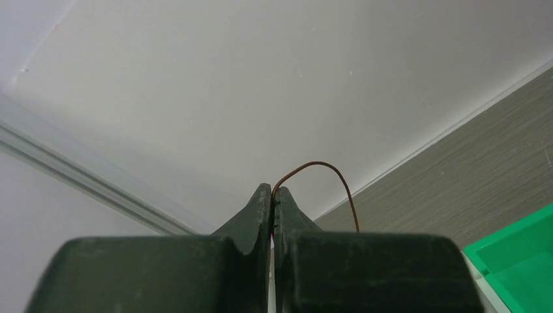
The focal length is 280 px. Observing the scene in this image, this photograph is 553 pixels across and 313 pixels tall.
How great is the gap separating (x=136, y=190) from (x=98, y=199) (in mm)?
68

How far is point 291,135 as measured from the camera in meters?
0.544

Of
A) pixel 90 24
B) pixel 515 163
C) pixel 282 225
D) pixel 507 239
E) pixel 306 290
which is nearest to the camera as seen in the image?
pixel 306 290

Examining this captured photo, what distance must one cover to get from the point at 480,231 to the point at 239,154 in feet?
1.378

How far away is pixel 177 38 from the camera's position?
428 millimetres

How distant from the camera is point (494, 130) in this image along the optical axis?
49.6 centimetres

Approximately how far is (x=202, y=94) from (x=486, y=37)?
1.631 ft

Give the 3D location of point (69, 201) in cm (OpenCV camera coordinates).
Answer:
(-37.3, 7.7, 50.3)

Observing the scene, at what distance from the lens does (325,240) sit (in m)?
0.035

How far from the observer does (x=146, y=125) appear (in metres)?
0.500

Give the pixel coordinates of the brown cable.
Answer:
[317, 163]

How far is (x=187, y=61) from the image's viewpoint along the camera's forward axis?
449 millimetres

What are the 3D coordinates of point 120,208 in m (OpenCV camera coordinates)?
(-0.305, 0.099, 0.548)

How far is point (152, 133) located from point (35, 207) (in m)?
0.227

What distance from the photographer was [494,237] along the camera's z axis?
33.7cm

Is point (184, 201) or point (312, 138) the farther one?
point (184, 201)

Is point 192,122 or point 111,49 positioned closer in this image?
point 111,49

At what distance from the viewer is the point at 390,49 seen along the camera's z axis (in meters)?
0.473
